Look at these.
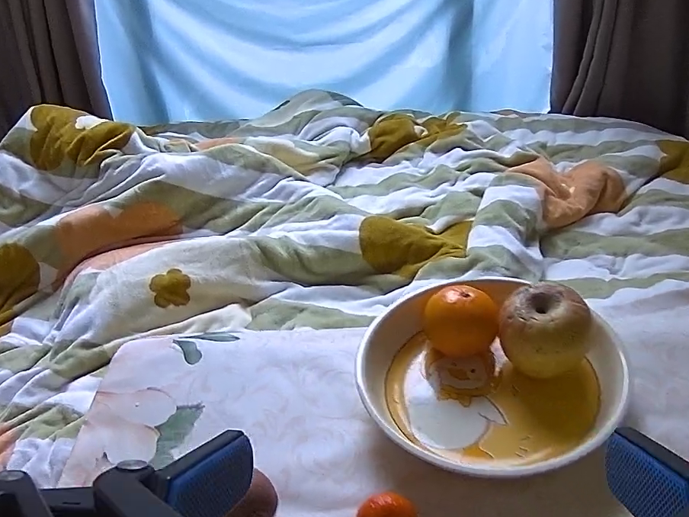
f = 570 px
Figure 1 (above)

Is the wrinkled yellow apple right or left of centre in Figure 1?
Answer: right
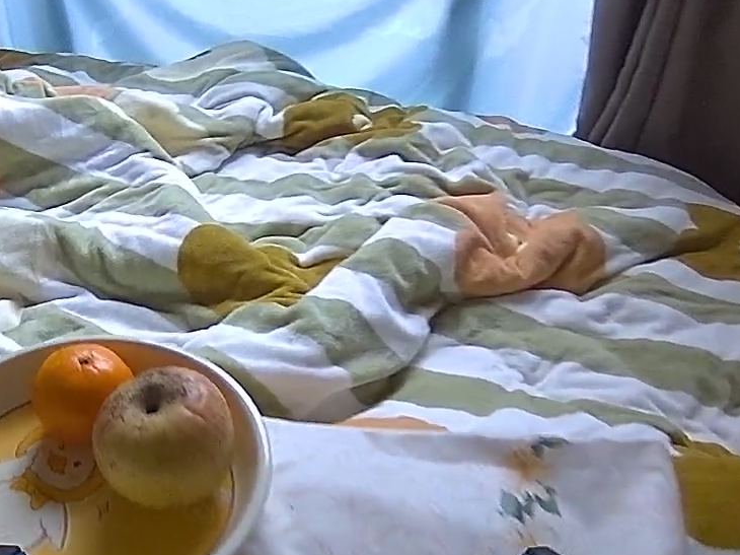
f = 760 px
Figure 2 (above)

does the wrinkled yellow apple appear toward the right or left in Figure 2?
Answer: left
